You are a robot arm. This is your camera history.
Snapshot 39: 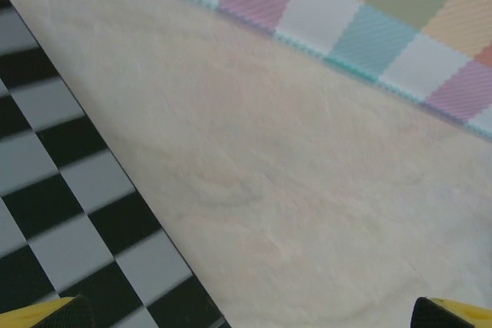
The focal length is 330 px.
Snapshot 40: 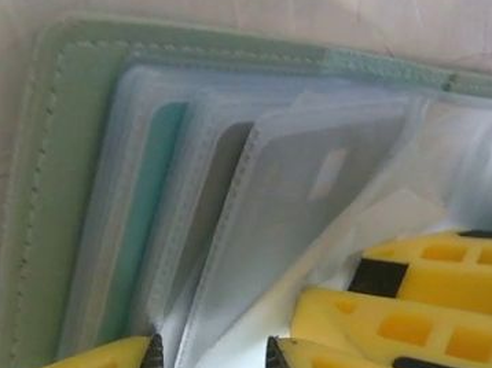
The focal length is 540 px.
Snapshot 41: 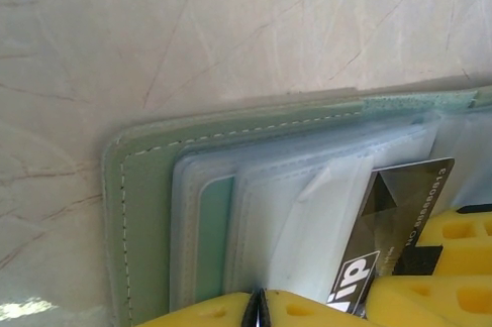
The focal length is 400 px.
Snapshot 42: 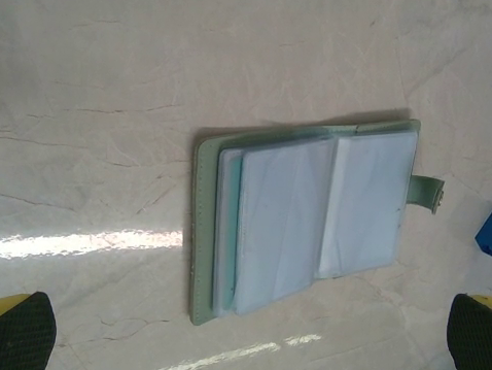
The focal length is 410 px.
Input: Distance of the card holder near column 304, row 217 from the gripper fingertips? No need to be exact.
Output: I'd put it at 14 centimetres.
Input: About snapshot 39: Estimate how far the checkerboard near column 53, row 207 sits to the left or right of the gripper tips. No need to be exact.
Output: Looks like 14 centimetres left.
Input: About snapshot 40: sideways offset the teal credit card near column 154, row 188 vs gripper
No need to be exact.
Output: That's 1 centimetre left.
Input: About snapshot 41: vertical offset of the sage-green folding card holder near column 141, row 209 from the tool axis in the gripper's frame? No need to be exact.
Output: 3 centimetres up in the tool frame.
